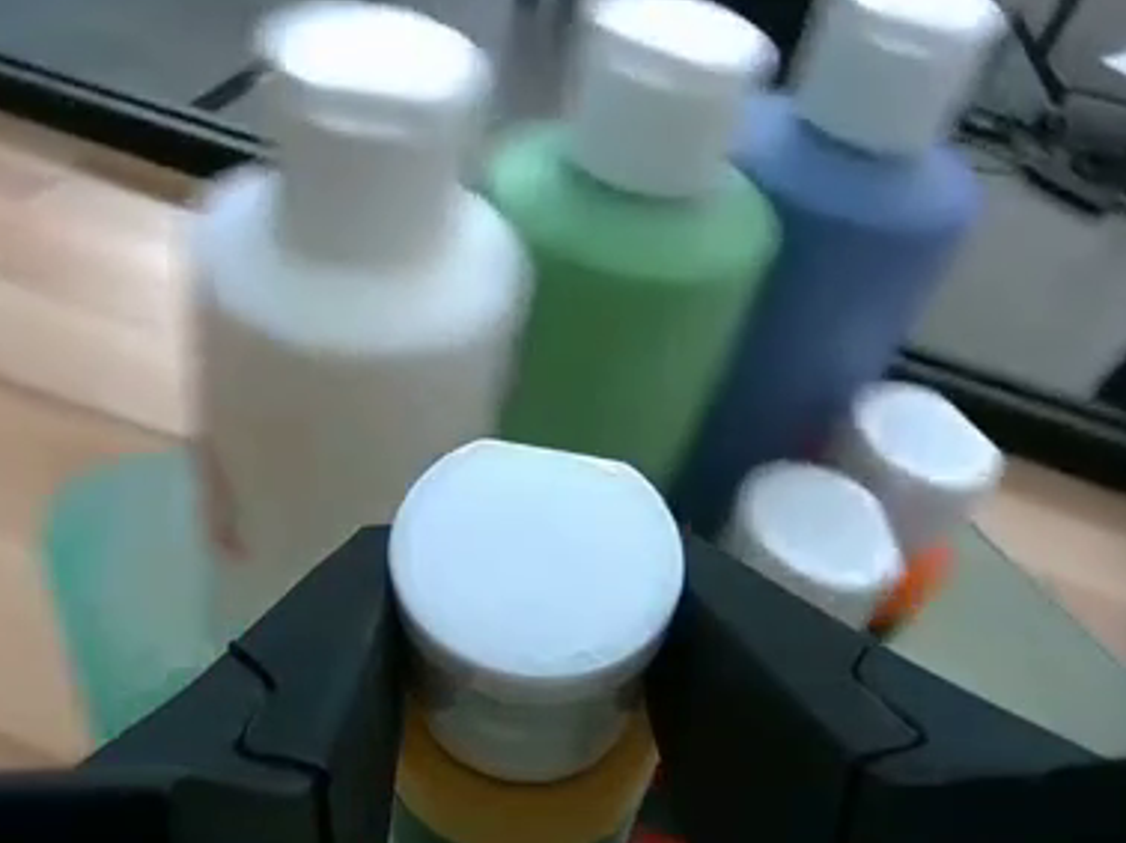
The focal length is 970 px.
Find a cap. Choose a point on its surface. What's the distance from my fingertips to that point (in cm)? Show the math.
Where the fingertips would meet: at (542, 576), depth ≈ 10.9 cm
Cap: at (674, 58), depth ≈ 13.5 cm
Forward = object depth - fingertip depth = 13.5 - 10.9 = 2.6 cm
Right of the fingertips ≈ 2.1 cm
Down from the fingertips ≈ -6.8 cm
Straight-line distance = sqrt(forward^2 + right^2 + down^2) = sqrt(2.6^2 + 2.1^2 + (-6.8)^2) = 7.6 cm
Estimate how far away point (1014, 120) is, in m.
2.575
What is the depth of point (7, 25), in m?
2.427
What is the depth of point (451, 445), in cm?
13.7
